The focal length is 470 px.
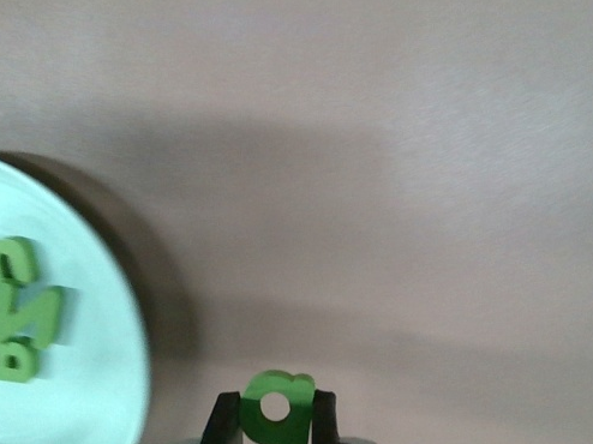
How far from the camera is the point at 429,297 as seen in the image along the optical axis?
218 mm

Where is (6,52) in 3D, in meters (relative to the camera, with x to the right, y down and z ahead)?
(-0.134, -0.078, 0.220)

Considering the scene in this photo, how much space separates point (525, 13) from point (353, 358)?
0.17m

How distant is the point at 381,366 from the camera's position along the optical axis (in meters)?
0.23

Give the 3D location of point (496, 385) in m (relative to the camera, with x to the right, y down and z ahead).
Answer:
(0.099, 0.081, 0.222)

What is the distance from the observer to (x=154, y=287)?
23.1 centimetres

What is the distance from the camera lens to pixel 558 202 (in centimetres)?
20.6

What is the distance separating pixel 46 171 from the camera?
22.7cm

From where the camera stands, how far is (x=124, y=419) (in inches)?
8.77

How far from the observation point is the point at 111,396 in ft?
0.75

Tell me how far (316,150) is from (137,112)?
0.278 feet

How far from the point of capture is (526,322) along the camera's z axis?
0.22 m

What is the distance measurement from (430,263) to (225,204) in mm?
100

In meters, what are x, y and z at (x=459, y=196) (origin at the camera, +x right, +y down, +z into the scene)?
(0.074, -0.012, 0.210)

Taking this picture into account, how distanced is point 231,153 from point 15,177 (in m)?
0.09

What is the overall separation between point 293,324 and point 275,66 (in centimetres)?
12.1

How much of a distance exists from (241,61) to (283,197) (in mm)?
63

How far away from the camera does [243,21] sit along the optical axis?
0.681 feet
